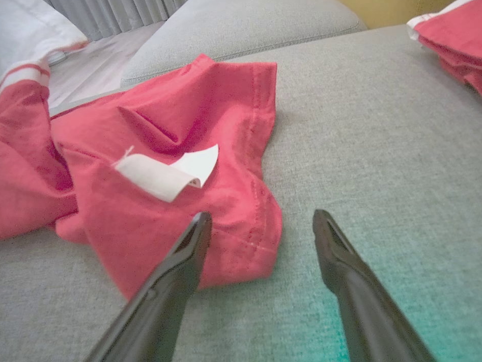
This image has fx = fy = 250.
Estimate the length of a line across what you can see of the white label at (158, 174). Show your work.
Actual span: about 4.3 cm
Opposite edges: (122, 175), (211, 173)
Span in pixels = sqrt((211 - 122)^2 + (175 - 173)^2) = 89 px
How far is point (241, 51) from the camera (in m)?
0.484
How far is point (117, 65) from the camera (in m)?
1.938
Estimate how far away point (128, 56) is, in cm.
208.9
